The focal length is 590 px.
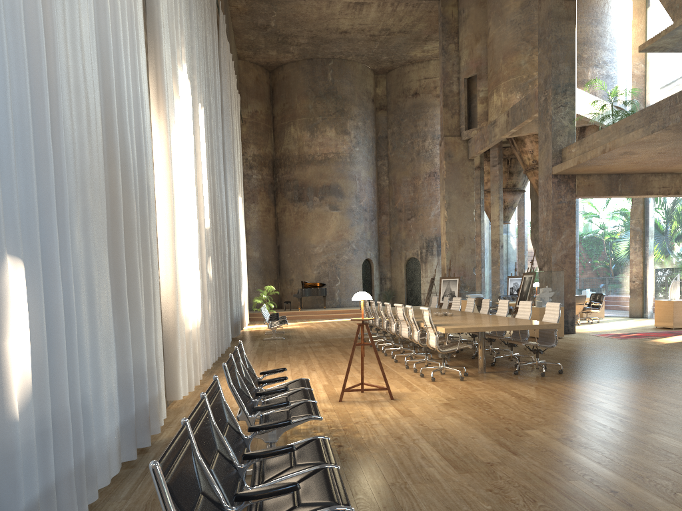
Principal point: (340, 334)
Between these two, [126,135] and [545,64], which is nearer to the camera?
[126,135]

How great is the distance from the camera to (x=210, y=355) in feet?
31.1

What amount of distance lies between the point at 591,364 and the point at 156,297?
679cm

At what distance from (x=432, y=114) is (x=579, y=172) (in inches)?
580

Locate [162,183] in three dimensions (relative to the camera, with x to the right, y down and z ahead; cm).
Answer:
(-204, -172, 666)

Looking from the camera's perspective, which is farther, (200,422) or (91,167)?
(91,167)

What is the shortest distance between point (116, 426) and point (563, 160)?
12933 mm

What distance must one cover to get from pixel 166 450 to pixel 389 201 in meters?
28.1

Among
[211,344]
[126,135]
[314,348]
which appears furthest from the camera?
[314,348]

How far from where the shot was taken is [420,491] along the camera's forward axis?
3.84m

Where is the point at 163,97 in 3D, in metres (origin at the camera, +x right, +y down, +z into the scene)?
(-2.01, -2.68, 6.61)

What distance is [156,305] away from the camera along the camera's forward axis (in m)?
5.52

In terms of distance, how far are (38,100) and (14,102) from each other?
224 millimetres

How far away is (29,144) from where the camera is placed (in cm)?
282

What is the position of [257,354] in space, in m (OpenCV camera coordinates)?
(-1.71, 0.42, 12.00)

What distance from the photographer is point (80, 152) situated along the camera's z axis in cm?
363

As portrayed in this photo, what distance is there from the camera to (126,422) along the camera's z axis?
4413 mm

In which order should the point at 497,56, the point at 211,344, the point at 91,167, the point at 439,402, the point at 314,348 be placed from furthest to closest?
the point at 497,56, the point at 314,348, the point at 211,344, the point at 439,402, the point at 91,167

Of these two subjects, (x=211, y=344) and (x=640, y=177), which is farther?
(x=640, y=177)

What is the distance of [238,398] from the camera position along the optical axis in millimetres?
4192

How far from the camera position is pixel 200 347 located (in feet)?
27.2

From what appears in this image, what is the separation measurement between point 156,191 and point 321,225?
807 inches

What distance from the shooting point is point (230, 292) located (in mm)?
15332
